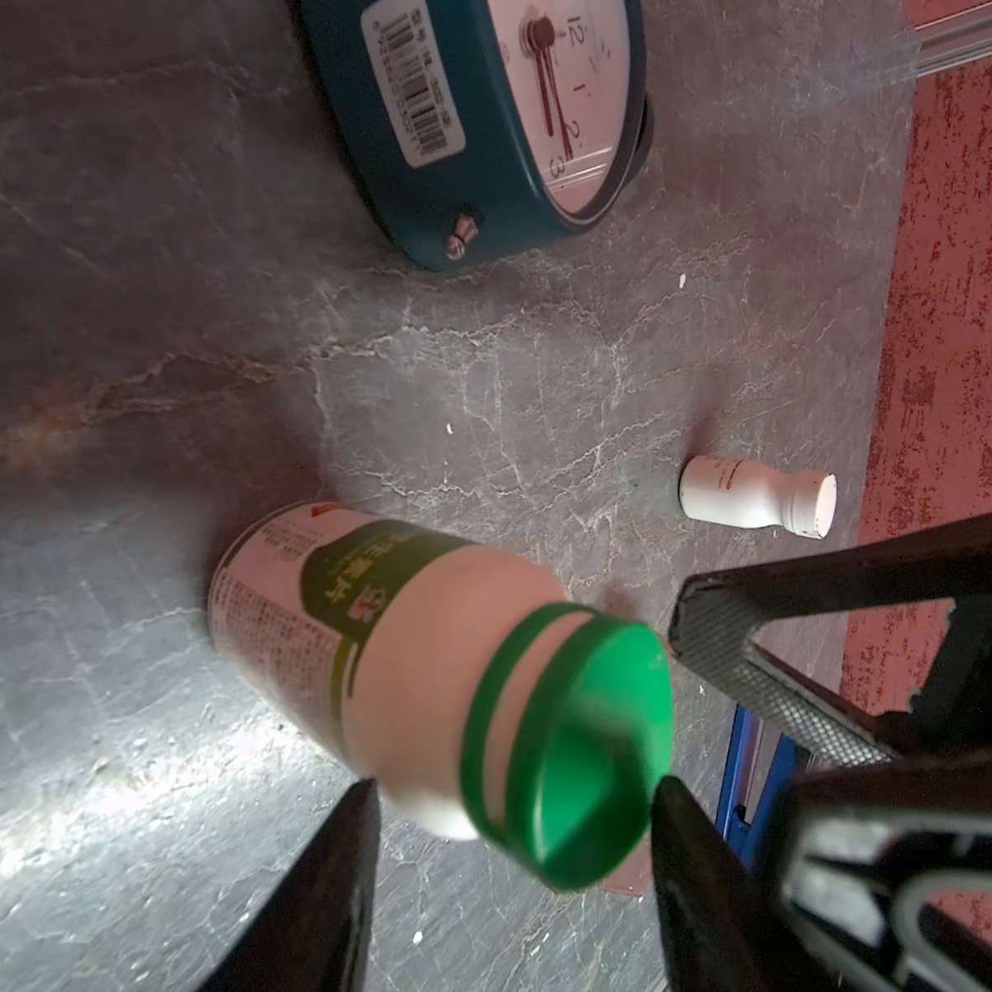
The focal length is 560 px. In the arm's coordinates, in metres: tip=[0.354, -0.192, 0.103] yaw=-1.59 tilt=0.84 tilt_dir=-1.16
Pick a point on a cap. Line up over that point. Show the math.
Cap: pixel (574, 746)
Where the gripper would land: (510, 815)
Gap right in the picture ≈ 0.000 m
Gap up in the picture ≈ 0.017 m
Picture right, in the arm's axes = (cos(yaw), sin(yaw)) = (cos(-1.59), sin(-1.59)) = (-0.019, -1.000)
Picture up, in the arm's axes = (-sin(yaw), cos(yaw)) = (1.000, -0.019)
Move = gap right * picture right + gap up * picture up = 0.000 * (-0.019, -1.000) + 0.017 * (1.000, -0.019) = (0.017, 0.000) m
Target = tip + move = (0.354, -0.192) + (0.017, 0.000) = (0.371, -0.192) m
Length of the move = sqrt(0.017^2 + 0.000^2) = 0.017 m
Lined up before moving (within 0.02 m)? 0.017 < 0.02, so yes
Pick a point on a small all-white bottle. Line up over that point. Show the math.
Small all-white bottle: pixel (754, 503)
Where the gripper would land: (510, 815)
Gap right in the picture ≈ 0.233 m
Gap up in the picture ≈ 0.015 m
Picture right, in the arm's axes = (cos(yaw), sin(yaw)) = (cos(-1.59), sin(-1.59)) = (-0.019, -1.000)
Picture up, in the arm's axes = (-sin(yaw), cos(yaw)) = (1.000, -0.019)
Move = gap right * picture right + gap up * picture up = 0.233 * (-0.019, -1.000) + 0.015 * (1.000, -0.019) = (0.011, -0.233) m
Target = tip + move = (0.354, -0.192) + (0.011, -0.233) = (0.365, -0.425) m
Length of the move = sqrt(0.011^2 + (-0.233)^2) = 0.233 m
Lined up before moving (within 0.02 m)? 0.233 >= 0.02, so no
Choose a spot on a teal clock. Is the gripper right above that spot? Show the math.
Teal clock: pixel (483, 129)
Where the gripper would land: (510, 815)
Gap right in the picture ≈ 0.031 m (as if seen from straight overhead; perspective puts the point's pixel left of the landing spot)
Gap up in the picture ≈ 0.121 m
Picture right, in the arm's axes = (cos(yaw), sin(yaw)) = (cos(-1.59), sin(-1.59)) = (-0.019, -1.000)
Picture up, in the arm's axes = (-sin(yaw), cos(yaw)) = (1.000, -0.019)
Move = gap right * picture right + gap up * picture up = 0.031 * (-0.019, -1.000) + 0.121 * (1.000, -0.019) = (0.120, -0.033) m
Target = tip + move = (0.354, -0.192) + (0.120, -0.033) = (0.474, -0.225) m
Length of the move = sqrt(0.120^2 + (-0.033)^2) = 0.124 m
Lined up (within 0.02 m)? 0.124 >= 0.02, so no
